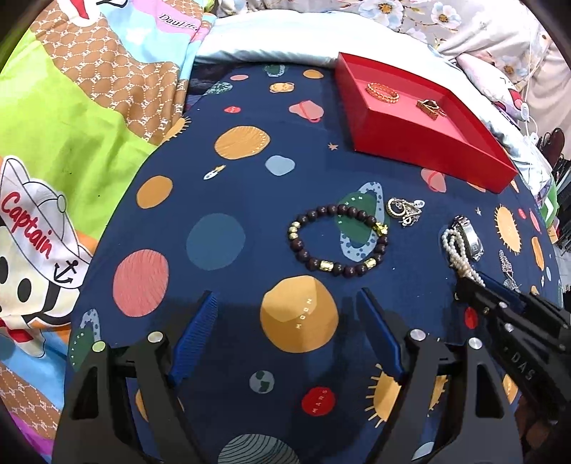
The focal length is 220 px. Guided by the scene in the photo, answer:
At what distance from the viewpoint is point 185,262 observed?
13.2 cm

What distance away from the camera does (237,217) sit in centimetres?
15.1

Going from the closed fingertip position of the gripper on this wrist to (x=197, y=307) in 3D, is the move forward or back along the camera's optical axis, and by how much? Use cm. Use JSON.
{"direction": "back", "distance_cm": 4.0}

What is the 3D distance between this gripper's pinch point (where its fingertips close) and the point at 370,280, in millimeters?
56

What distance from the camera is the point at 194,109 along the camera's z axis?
9.05 inches

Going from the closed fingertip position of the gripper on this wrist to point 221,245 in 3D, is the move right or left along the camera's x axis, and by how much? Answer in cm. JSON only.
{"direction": "left", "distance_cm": 4.2}

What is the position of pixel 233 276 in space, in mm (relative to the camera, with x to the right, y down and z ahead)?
(-32, 27, 130)

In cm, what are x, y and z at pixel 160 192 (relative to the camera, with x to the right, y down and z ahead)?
(-10.3, -3.2, 15.8)

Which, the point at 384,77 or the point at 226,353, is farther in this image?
the point at 384,77

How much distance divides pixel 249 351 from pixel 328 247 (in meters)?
0.083

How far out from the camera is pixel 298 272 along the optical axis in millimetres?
135

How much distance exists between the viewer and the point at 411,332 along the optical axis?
0.227 feet

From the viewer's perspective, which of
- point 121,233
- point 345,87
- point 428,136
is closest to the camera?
point 121,233

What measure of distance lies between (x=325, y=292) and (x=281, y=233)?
0.049 metres

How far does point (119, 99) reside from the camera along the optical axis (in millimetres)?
188

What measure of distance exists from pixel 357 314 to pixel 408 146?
0.535 ft

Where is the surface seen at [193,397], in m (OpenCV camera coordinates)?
(-0.052, 0.094, 0.090)

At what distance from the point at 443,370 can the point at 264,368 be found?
0.090m

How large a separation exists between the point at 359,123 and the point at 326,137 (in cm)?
3.9

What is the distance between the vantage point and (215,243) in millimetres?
140

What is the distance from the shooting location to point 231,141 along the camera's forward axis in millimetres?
194

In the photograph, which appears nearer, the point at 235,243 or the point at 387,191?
the point at 235,243

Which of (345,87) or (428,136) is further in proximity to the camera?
(345,87)

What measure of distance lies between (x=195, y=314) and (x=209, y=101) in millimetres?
267

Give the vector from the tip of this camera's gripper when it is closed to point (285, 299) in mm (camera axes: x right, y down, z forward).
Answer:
(0, 5, -5)

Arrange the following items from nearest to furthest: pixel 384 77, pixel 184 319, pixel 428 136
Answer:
pixel 184 319
pixel 428 136
pixel 384 77

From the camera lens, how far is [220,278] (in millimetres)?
129
